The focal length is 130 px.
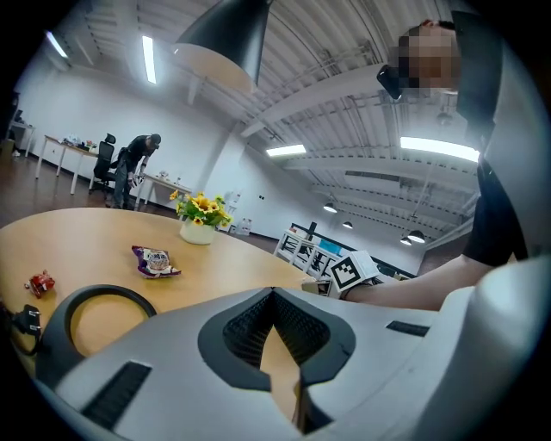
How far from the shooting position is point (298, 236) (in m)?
2.50

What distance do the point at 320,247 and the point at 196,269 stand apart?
215.0 centimetres

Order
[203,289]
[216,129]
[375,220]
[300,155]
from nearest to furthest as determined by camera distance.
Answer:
[203,289] → [216,129] → [300,155] → [375,220]

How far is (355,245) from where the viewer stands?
15.940 feet

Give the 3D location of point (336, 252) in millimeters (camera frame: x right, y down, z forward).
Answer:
(1074, 560, 2108)

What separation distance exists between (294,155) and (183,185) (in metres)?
3.28

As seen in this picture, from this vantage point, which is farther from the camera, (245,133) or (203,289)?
(245,133)

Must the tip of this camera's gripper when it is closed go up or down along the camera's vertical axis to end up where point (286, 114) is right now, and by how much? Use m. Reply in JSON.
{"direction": "up", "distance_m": 1.823}

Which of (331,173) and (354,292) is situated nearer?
(354,292)

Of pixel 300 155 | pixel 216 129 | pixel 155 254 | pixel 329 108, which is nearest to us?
pixel 155 254

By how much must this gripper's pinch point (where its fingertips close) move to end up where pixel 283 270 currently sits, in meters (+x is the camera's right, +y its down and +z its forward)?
(0.035, 0.174, 0.468)

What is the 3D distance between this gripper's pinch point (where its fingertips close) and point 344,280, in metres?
0.20

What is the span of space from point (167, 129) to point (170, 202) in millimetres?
1782

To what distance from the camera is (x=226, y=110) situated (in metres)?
2.65

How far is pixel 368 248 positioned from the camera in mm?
4514

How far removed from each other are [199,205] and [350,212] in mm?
5954

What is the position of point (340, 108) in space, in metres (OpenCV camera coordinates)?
(1.042, -1.774, 1.545)

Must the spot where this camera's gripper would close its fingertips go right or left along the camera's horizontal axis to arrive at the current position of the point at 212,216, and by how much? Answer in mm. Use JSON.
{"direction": "left", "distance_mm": 218}

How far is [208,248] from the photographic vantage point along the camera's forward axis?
0.47 metres

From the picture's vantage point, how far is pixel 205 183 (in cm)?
315.9

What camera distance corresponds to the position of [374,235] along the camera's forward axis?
448.7 centimetres

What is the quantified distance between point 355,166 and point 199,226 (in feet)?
10.52

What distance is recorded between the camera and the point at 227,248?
1.804ft

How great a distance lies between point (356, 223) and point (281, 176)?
3710 millimetres

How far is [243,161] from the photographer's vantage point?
11.762 feet

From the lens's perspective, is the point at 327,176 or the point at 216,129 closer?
the point at 216,129

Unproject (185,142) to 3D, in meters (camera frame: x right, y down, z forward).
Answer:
(-2.140, -1.887, 2.520)
